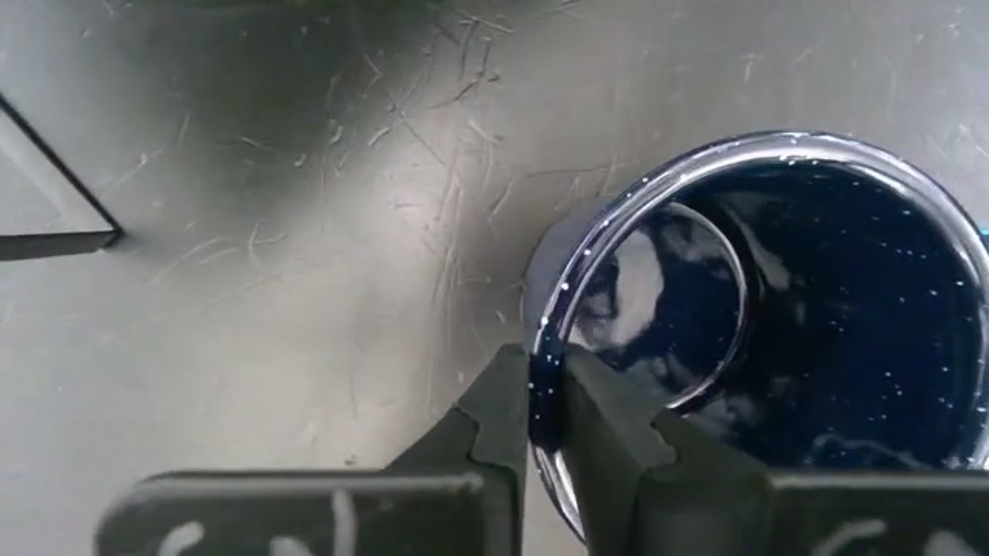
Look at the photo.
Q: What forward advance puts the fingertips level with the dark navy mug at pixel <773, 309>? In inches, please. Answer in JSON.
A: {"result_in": 2.0}
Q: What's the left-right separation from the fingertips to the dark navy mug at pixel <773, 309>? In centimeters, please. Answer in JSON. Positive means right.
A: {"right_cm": 7.8}
